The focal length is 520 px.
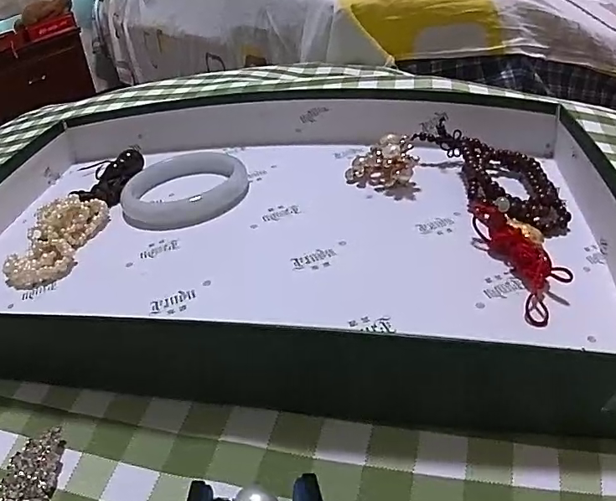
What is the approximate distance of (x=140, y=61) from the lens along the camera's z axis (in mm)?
1517

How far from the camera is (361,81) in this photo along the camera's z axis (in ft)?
1.32

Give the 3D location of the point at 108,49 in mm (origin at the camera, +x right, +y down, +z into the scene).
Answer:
(-811, -912, 1990)

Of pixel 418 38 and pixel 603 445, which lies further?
pixel 418 38

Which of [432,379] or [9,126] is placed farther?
[9,126]

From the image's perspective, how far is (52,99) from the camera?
6.355ft

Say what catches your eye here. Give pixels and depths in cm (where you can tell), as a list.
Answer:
- pearl strand (54, 249)
- pearl brooch (382, 161): 25.8 cm
- red tassel (520, 250): 19.5 cm
- white jade bangle (185, 188)
- green tray (292, 374): 13.8 cm

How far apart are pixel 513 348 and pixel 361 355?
0.127 ft

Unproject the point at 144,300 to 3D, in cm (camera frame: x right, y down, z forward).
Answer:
(-6.6, 1.9, 20.1)

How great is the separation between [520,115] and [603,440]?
0.21 meters

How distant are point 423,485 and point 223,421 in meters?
0.06

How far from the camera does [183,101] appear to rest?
32.0 centimetres

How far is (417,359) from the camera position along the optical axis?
0.413 feet

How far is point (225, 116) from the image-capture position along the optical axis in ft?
1.04

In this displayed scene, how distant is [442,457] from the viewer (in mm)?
133

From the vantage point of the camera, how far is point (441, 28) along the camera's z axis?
1.823ft

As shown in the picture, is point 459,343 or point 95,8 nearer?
point 459,343

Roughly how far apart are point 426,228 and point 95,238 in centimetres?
16.2
